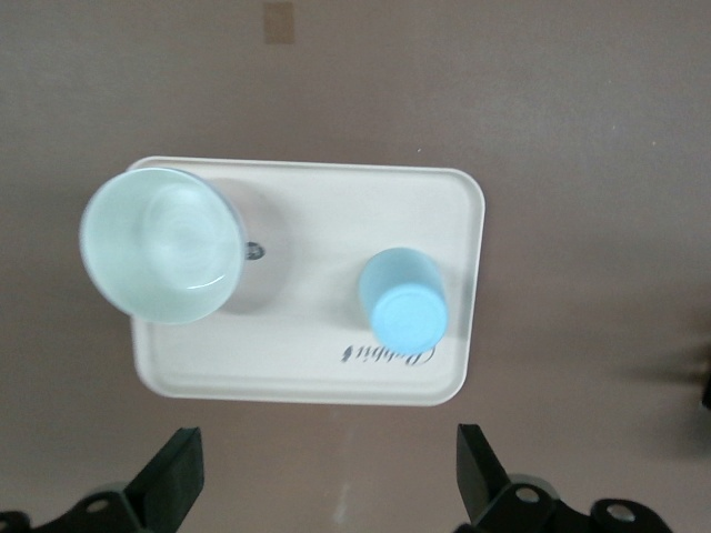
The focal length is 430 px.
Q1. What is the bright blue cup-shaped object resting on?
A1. It is resting on a white rectangular tray.

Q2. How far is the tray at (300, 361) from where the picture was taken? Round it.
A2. I'd say 41cm.

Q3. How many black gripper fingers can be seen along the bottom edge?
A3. Two gripper fingers

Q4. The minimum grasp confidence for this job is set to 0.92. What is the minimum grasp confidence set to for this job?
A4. The minimum grasp confidence is set to 0.92.

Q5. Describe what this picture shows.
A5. A top-down view shows a white tray on a brownish-grey surface, holding a large pale bowl or cup at its left and a small blue cup-shaped object at its right, with black gripper fingers at the bottom.

